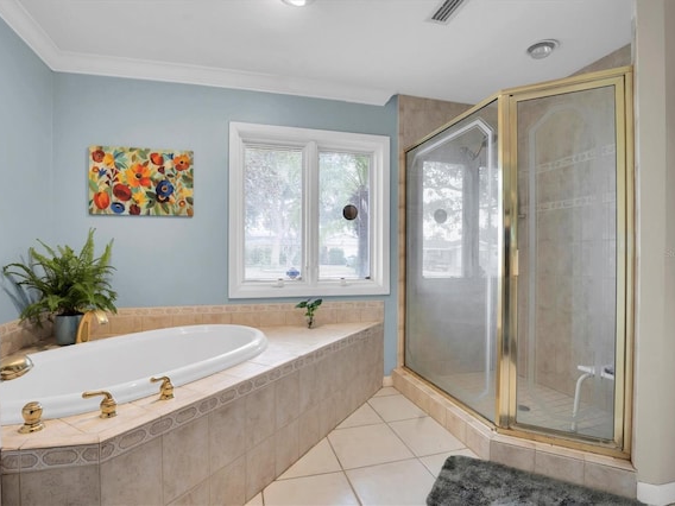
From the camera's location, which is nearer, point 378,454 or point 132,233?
point 378,454

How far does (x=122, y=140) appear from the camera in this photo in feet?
8.02

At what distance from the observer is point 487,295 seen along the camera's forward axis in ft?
6.97

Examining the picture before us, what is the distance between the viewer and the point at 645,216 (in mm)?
1634

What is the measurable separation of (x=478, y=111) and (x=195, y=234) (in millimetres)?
2018

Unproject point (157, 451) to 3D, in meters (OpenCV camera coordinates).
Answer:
(-0.62, 0.68, 1.23)

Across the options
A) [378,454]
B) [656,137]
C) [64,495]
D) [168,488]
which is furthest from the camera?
[378,454]

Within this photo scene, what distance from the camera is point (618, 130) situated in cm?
175

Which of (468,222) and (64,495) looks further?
(468,222)

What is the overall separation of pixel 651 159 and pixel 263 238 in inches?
90.6

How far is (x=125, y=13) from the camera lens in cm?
194

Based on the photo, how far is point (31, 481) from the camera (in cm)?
105

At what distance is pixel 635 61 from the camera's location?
5.51 feet

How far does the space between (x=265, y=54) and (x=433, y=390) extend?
253cm

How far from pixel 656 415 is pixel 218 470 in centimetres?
188

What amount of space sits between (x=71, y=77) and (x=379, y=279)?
8.51ft

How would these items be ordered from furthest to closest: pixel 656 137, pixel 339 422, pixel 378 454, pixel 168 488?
pixel 339 422
pixel 378 454
pixel 656 137
pixel 168 488

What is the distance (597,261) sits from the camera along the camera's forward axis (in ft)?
6.16

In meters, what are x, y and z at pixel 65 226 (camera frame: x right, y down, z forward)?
(-1.80, -0.18, 2.36)

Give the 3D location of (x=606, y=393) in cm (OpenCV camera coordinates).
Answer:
(130, 68, 181)

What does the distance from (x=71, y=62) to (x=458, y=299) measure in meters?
2.97

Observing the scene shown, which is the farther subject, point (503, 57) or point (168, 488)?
point (503, 57)

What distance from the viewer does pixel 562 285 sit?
2016 mm
